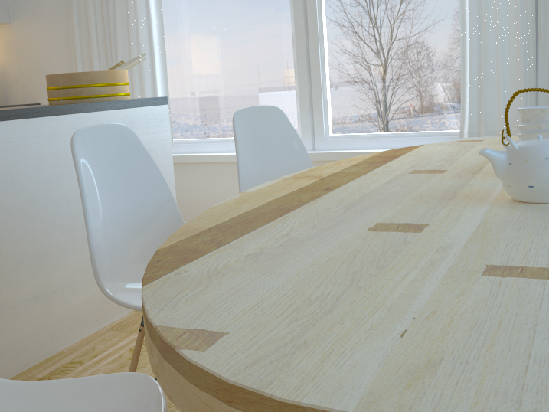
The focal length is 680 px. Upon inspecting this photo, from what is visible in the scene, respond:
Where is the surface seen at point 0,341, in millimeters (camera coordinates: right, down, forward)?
(-960, 472, 2424)

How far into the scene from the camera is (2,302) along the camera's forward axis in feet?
7.96

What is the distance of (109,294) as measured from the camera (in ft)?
5.43

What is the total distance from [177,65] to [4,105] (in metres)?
1.52

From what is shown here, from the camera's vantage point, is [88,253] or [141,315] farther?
[141,315]

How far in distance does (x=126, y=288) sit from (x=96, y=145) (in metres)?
0.38

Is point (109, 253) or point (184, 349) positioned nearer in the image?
point (184, 349)

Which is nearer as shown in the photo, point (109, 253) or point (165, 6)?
point (109, 253)

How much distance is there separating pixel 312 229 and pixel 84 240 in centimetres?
185

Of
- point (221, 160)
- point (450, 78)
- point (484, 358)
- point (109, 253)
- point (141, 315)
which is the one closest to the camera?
point (484, 358)

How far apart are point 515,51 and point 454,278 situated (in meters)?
2.95

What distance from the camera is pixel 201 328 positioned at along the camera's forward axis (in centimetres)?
73

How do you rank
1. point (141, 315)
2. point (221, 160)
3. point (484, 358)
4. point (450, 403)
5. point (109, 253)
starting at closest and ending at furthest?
1. point (450, 403)
2. point (484, 358)
3. point (109, 253)
4. point (141, 315)
5. point (221, 160)

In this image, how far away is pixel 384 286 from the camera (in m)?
0.82

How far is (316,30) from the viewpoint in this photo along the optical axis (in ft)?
13.3

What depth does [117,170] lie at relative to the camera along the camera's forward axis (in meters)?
1.86

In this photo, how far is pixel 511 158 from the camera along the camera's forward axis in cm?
124

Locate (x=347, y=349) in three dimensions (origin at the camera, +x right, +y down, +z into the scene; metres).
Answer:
(0.07, 0.13, 0.64)

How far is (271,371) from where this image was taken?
0.61 m

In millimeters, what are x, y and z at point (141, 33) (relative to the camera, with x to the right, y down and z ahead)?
(-875, -1134, 4406)

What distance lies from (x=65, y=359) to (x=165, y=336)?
2059 mm

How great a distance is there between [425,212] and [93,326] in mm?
1990

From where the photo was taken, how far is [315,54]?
410 cm
